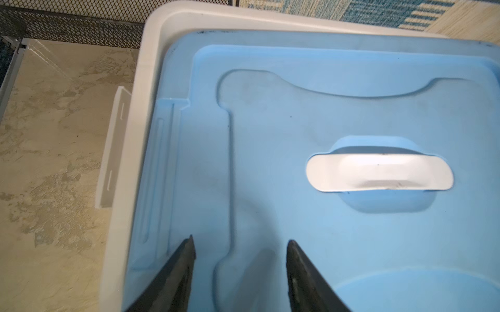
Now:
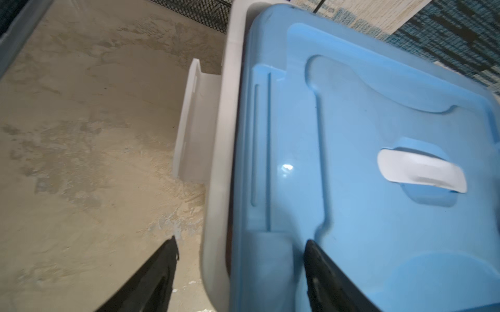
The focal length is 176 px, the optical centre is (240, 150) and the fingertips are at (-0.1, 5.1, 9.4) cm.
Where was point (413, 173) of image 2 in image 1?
[357, 178]
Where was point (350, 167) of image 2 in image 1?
[266, 182]
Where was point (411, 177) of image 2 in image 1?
[353, 183]
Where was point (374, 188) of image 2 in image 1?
[301, 202]
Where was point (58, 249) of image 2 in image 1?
[62, 292]
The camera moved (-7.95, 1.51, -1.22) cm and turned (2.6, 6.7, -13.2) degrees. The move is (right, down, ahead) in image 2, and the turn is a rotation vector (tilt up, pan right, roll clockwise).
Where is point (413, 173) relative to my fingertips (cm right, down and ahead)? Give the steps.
In image 1: (357, 178)
Lens distortion: small
Corrected for the turn = (357, 178) rotated by (-2.6, -6.7, 13.2) degrees = (321, 207)
Shift in x = 321 - 413 = -92 px
Pixels from centre = 321 - 240 = 81 px
Depth = (focal length × move right - pixels from centre × move ahead) / shift = (176 × (-7.95) - 81 × (-1.22)) / (-92) = (-1399.2 - (-98.82)) / (-92) = -1300.38 / (-92) = 14.1 cm
Right of the camera ≈ 14.0 cm
Down from the camera ≈ 1.7 cm
Offset = (right, down, depth) - fingertips = (14.0, 1.7, 14.1) - (-0.1, 5.1, 9.4) = (14.1, -3.4, 4.7) cm
Between the fingers? no
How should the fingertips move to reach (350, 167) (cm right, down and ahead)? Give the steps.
In image 1: (266, 182)
Lens distortion: small
Corrected for the turn = (266, 182) rotated by (-2.6, -6.7, 13.2) degrees = (237, 193)
Shift in x = 237 - 350 = -113 px
Pixels from centre = 237 - 240 = -3 px
Depth = (focal length × move right - pixels from centre × move ahead) / shift = (176 × (-7.95) - (-3) × (-1.22)) / (-113) = (-1399.2 - 3.66) / (-113) = -1402.86 / (-113) = 12.4 cm
Right of the camera ≈ 7.9 cm
Down from the camera ≈ 1.1 cm
Offset = (right, down, depth) - fingertips = (7.9, 1.1, 12.4) - (-0.1, 5.1, 9.4) = (8.0, -4.0, 3.0) cm
Between the fingers? no
